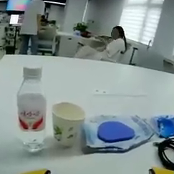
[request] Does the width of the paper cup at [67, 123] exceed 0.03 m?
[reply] yes
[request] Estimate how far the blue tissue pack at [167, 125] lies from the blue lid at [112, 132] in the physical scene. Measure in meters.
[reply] I get 0.228 m.
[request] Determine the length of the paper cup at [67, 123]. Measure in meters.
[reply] 0.099 m, roughly.
